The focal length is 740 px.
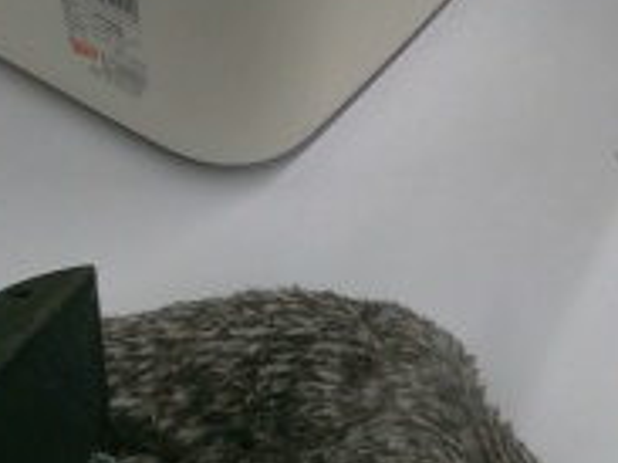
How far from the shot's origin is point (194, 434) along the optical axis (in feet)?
0.49

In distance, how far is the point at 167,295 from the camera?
202 millimetres

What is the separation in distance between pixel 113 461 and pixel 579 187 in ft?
0.57

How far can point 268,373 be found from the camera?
0.15m

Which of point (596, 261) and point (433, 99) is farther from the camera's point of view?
point (433, 99)

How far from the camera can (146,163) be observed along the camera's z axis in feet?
0.76

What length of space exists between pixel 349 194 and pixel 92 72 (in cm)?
8.3

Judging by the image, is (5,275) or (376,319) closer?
(376,319)

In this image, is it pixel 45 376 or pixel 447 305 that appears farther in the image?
pixel 447 305

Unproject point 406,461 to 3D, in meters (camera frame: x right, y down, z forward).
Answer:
(0.016, 0.037, 0.115)

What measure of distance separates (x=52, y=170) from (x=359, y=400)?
0.439 ft

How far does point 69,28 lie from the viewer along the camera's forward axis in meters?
0.20

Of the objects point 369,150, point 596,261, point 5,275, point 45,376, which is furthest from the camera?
point 369,150

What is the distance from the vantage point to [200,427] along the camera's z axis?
0.485ft

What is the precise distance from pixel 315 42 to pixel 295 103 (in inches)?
0.82

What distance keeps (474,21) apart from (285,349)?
193mm

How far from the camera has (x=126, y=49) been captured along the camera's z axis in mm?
193

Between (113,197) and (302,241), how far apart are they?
0.189 feet

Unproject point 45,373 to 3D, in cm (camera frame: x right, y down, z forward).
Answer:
(-2.8, 1.5, 7.8)

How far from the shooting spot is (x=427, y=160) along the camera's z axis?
243mm

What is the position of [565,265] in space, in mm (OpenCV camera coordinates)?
(79, 10, 221)

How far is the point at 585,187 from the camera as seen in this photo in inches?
9.53

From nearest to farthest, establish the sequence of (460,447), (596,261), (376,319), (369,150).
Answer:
(460,447), (376,319), (596,261), (369,150)
